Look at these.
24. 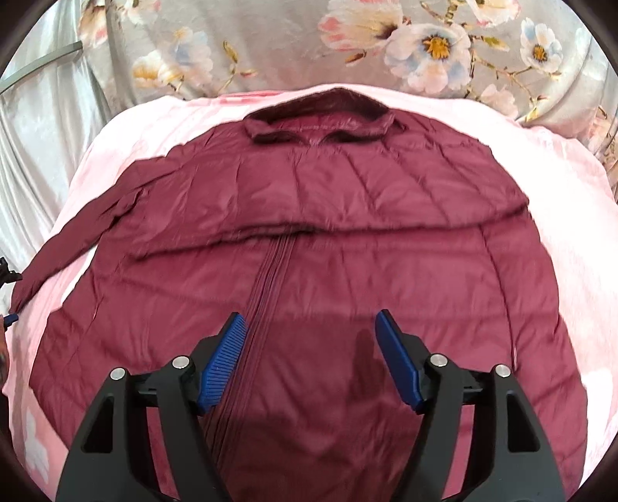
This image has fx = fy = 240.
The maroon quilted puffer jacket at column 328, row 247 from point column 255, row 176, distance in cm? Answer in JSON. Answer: {"estimate_cm": 13.9}
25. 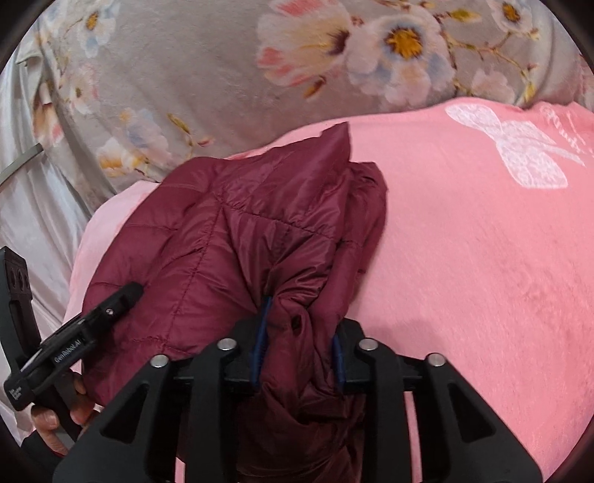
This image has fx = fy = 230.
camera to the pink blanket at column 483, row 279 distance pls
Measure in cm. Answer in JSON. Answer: {"estimate_cm": 12.3}
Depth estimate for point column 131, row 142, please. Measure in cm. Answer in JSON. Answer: {"estimate_cm": 42.7}
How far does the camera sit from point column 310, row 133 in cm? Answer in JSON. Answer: {"estimate_cm": 38.7}
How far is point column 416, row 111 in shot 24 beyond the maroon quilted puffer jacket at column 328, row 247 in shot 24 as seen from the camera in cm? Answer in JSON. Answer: {"estimate_cm": 19.1}
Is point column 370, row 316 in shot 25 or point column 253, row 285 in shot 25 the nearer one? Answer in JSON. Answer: {"estimate": "point column 253, row 285 in shot 25"}
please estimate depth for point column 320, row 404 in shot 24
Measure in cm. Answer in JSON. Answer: {"estimate_cm": 10.0}
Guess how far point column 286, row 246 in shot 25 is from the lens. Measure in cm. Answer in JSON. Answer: {"estimate_cm": 12.0}
